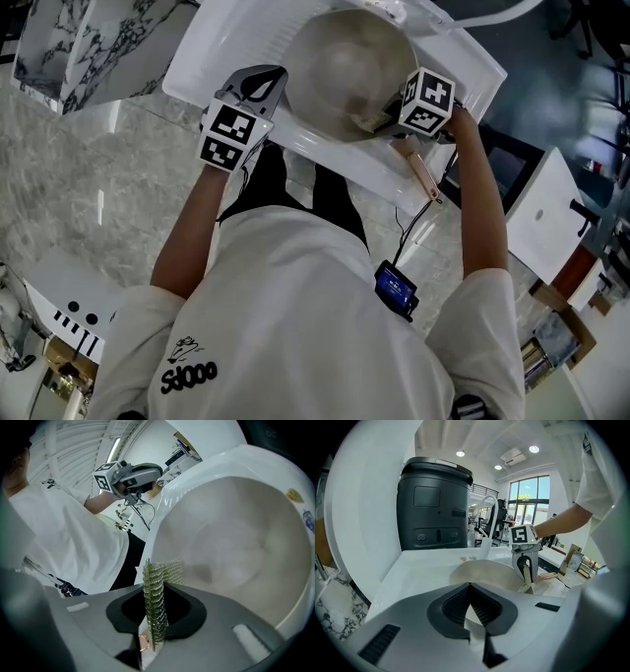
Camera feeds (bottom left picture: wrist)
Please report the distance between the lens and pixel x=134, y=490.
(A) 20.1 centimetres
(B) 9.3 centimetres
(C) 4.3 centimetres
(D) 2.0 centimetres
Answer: A
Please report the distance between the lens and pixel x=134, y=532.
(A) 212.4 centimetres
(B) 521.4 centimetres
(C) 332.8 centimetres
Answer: A
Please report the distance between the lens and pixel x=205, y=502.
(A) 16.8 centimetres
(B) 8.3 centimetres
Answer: A
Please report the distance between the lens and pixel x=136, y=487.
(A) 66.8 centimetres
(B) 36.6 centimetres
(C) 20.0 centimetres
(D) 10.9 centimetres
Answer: C
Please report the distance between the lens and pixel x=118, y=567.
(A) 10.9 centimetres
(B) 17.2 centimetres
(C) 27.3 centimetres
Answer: C
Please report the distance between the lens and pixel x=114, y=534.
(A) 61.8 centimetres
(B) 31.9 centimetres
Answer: B
